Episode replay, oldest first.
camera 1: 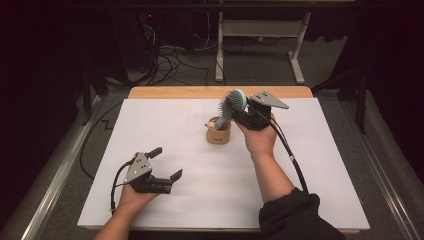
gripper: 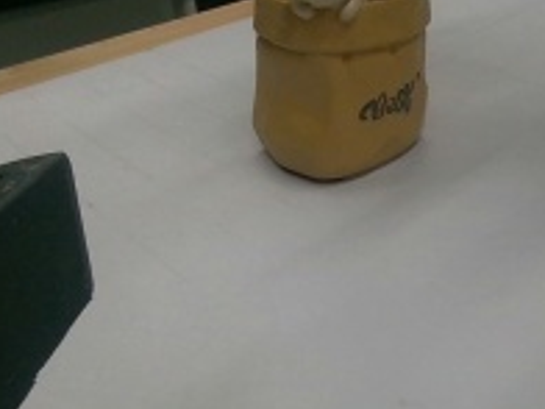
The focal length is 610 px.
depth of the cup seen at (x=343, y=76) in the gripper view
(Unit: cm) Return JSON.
{"answer_cm": 24.6}
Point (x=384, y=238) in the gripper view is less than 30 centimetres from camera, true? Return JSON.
{"answer": true}
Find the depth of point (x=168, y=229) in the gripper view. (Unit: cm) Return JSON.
{"answer_cm": 25.8}
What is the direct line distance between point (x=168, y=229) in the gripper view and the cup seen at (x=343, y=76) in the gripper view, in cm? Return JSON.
{"answer_cm": 9.6}
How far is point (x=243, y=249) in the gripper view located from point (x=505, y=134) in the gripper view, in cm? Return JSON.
{"answer_cm": 15.2}
